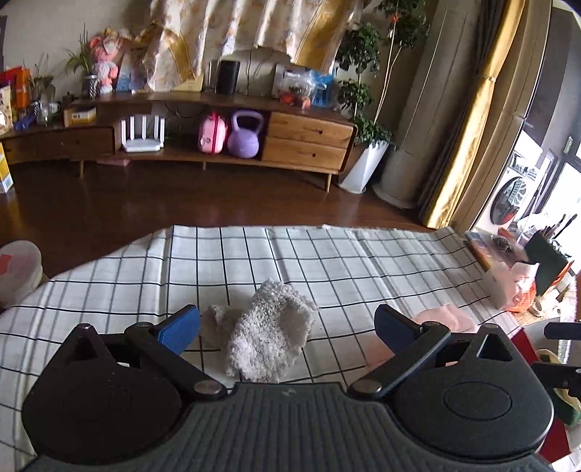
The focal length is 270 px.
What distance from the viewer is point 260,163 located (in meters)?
1.466

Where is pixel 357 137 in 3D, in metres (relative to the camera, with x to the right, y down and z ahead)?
(0.413, -0.618, 1.486)

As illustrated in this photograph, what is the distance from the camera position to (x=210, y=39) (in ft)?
3.678

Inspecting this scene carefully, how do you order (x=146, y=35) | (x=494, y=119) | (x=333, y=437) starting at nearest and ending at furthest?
(x=333, y=437) → (x=146, y=35) → (x=494, y=119)

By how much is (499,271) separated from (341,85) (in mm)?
1538

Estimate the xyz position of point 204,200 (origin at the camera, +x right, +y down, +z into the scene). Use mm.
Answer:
(-428, -216, 1356)

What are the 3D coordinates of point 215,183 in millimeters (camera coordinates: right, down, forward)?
(-411, -331, 1492)

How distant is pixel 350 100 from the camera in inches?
58.63

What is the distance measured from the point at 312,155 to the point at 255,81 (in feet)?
1.980

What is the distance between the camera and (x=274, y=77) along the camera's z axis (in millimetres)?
1460

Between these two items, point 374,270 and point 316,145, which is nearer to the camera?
point 374,270

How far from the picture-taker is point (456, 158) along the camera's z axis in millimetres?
1366

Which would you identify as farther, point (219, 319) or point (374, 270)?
point (374, 270)

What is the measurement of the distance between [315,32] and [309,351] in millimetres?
1647

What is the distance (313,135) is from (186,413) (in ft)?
5.001

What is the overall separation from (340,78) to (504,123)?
44.35 inches

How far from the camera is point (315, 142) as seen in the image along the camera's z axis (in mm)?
1458

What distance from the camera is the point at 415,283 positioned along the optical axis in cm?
43.2

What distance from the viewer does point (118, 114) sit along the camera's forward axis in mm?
1174

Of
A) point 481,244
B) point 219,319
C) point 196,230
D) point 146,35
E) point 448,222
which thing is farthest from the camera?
point 448,222

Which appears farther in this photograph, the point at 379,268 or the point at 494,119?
the point at 494,119

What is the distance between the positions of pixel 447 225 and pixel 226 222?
145.3 cm

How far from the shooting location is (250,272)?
37.2cm
